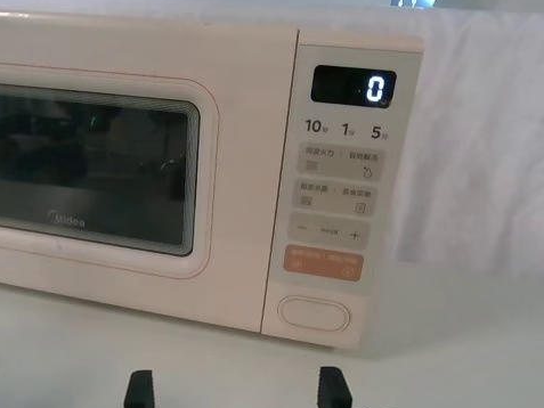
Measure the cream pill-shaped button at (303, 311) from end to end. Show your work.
Physical size ≈ 5.7 cm
Opposite edges: (278, 307), (349, 320)
Size in the image = √((349 − 278)² + (320 − 307)²) = 72 px
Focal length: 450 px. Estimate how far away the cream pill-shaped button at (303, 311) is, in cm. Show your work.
Depth = focal length × physical size ÷ size in the image = 450 × 5.7 ÷ 72 = 35.6 cm
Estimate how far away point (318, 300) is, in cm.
35.5
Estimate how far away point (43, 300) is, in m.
0.422
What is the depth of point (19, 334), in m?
0.374
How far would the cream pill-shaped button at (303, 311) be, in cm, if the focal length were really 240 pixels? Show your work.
Depth = focal length × physical size ÷ size in the image = 240 × 5.7 ÷ 72 = 19.0 cm
